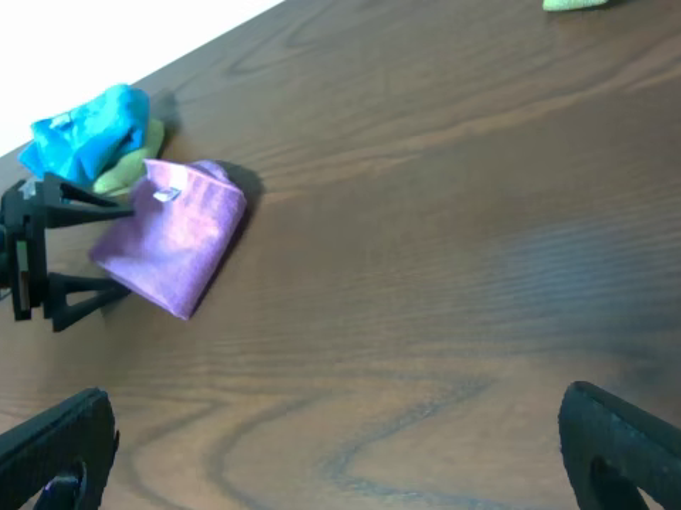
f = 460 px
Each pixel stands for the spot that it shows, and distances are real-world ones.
How far would I have to move to get from the spot at pixel (495, 383) to the spot at pixel (329, 417) in a straight line?
106mm.

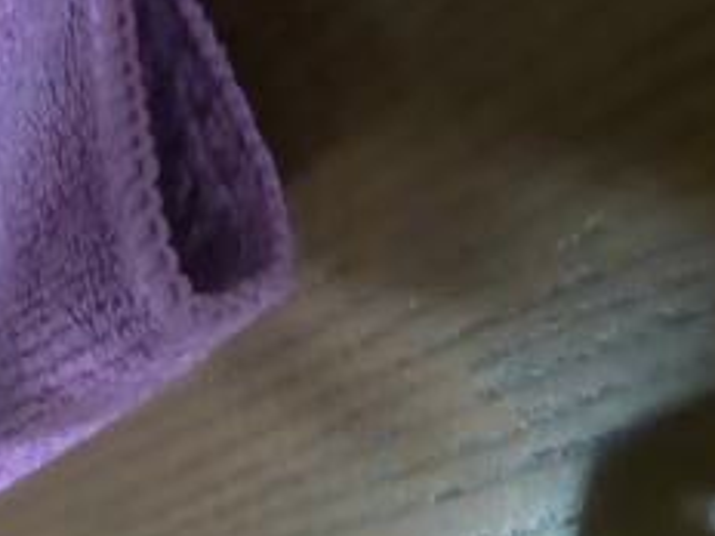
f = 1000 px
How far would I have to move to get from the spot at pixel (146, 522) to the spot at pixel (701, 355) in a straight line?
75mm.

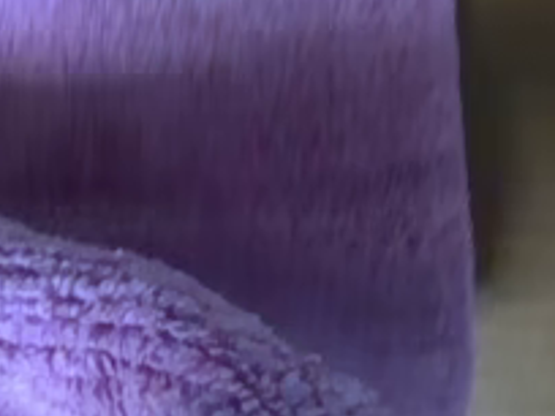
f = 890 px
How far would I have to move to get from the spot at pixel (126, 237) to the spot at pixel (409, 281) in a straight line?
55mm.

